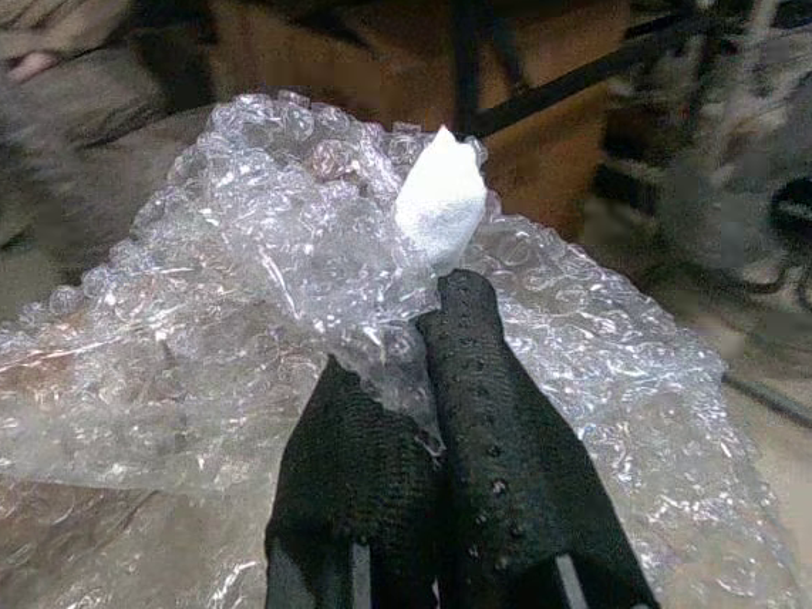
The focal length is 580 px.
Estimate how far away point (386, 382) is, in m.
0.069
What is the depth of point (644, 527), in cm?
9.6
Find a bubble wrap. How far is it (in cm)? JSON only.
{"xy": [159, 380], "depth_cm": 10.4}
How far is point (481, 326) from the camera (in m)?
0.077
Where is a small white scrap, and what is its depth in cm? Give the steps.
Pixel: (440, 202)
Edge pixels: (405, 182), (480, 220)
Span in pixels = sqrt((480 - 405)^2 + (220 - 182)^2) = 84 px
Real span ≈ 1.3 cm
Distance from the camera = focal length * real span / span in pixels = 580 * 1.3 / 84 = 9.0 cm
